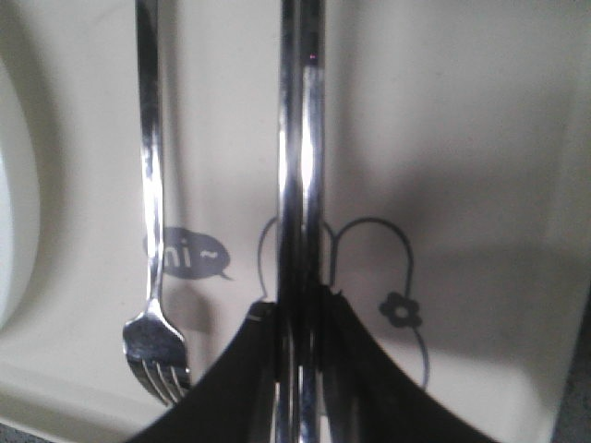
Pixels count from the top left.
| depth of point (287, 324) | 11.8 cm |
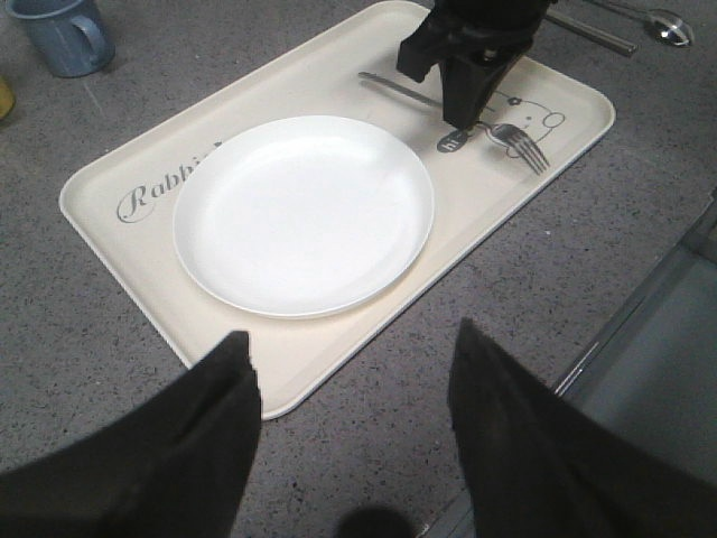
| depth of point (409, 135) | 44.7 cm |
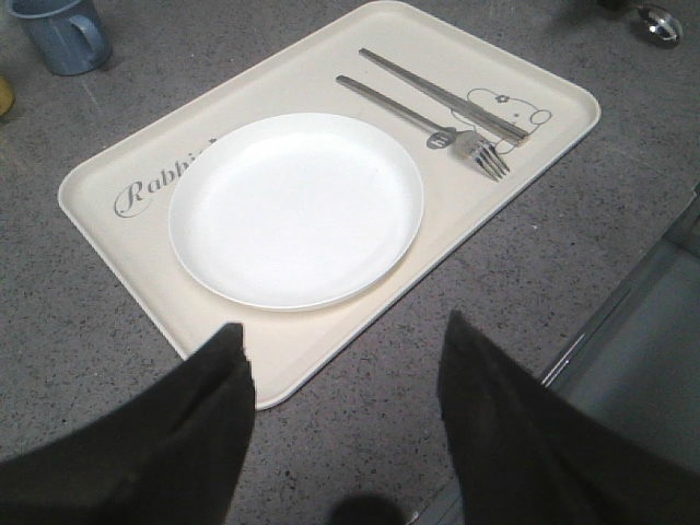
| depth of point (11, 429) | 31.8 cm |
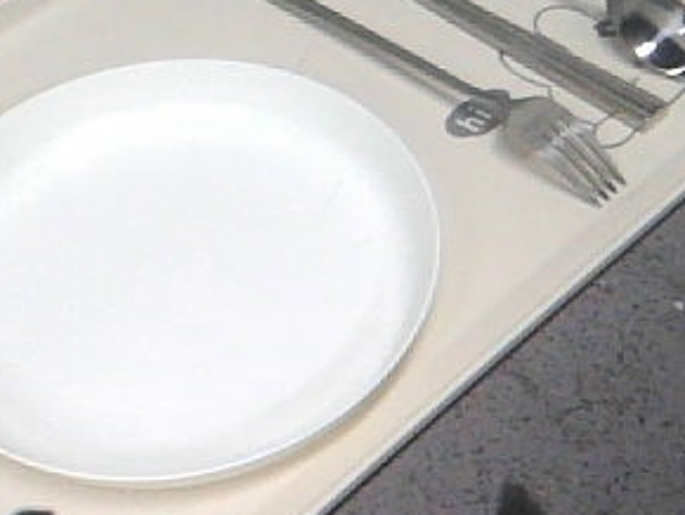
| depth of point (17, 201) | 42.0 cm |
